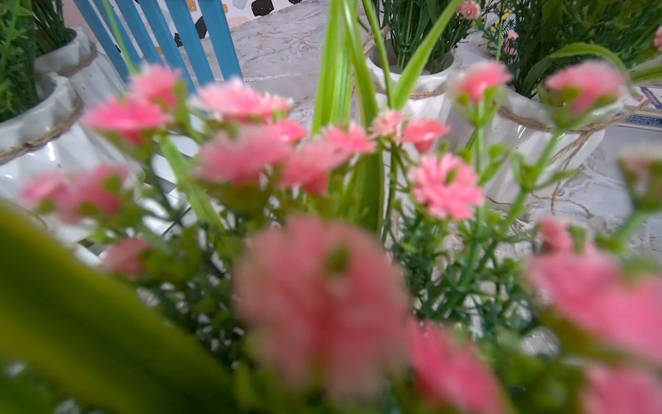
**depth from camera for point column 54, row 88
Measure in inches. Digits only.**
6.5

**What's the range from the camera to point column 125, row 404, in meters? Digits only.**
0.039

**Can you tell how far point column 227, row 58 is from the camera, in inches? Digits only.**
7.8

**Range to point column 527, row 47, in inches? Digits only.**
6.3

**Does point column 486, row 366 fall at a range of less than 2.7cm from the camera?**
nope

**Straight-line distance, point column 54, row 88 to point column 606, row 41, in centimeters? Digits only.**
32.3

